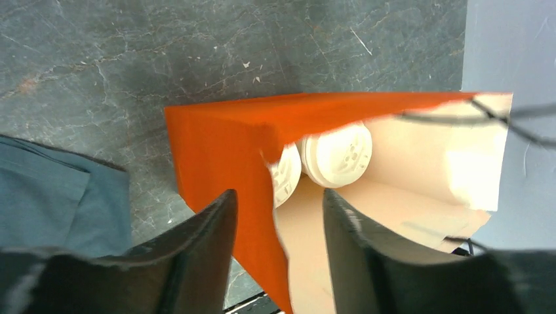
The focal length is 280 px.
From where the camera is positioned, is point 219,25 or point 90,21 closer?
point 90,21

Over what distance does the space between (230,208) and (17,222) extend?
0.246 metres

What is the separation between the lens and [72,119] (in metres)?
0.287

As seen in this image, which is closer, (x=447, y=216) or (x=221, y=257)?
(x=221, y=257)

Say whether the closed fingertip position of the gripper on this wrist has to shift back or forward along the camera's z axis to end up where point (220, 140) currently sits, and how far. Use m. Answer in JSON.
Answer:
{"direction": "forward", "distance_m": 0.040}

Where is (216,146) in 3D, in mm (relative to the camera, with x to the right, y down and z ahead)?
(-46, -8, 198)

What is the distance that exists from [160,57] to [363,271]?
1.079 ft

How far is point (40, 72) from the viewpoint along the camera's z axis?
0.881ft

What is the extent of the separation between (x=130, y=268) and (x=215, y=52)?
35.1 cm

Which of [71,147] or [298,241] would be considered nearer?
[298,241]

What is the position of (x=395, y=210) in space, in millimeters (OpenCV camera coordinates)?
(111, 52, 280)

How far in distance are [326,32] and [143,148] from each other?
0.322 m

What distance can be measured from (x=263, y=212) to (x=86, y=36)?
0.277 metres

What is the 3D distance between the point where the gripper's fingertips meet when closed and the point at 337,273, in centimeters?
5.2

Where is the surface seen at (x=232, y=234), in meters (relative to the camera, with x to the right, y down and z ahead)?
(-0.024, 0.037, 0.135)

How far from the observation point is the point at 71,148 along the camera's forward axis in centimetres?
29.0

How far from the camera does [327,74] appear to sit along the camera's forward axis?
1.521 ft

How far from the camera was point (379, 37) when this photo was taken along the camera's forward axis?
0.518 metres

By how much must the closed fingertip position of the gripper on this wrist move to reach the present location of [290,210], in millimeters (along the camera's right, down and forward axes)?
(10, 36, 141)

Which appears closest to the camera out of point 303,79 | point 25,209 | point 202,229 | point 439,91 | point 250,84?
point 202,229

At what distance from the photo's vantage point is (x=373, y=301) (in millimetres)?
70

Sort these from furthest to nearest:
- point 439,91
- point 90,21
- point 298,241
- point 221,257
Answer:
point 439,91 > point 90,21 > point 298,241 > point 221,257

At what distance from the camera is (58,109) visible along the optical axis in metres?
0.279

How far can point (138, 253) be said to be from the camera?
71mm

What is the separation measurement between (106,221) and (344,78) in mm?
403

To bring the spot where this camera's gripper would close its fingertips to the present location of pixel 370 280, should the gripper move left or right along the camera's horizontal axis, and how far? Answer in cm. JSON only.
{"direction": "right", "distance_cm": 2.4}

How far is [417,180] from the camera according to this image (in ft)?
0.988
